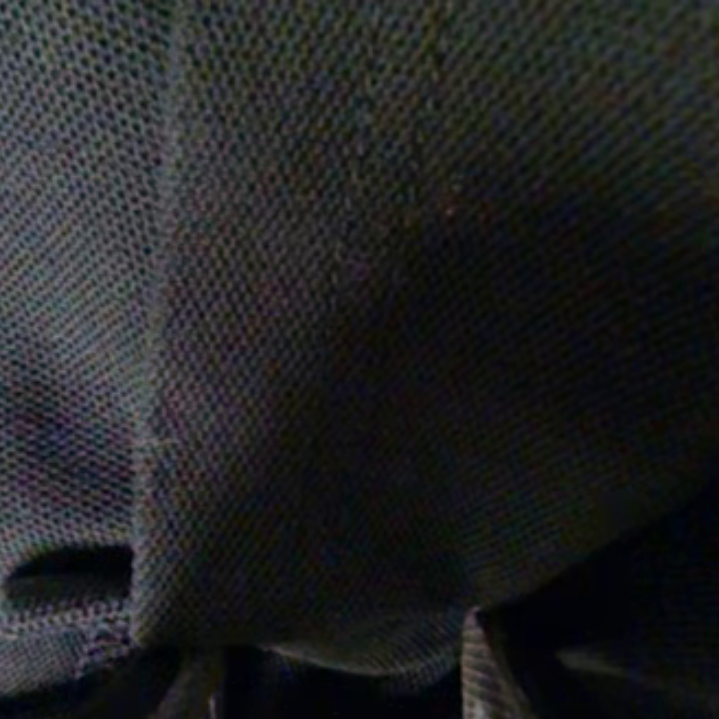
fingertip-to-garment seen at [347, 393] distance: 39 mm
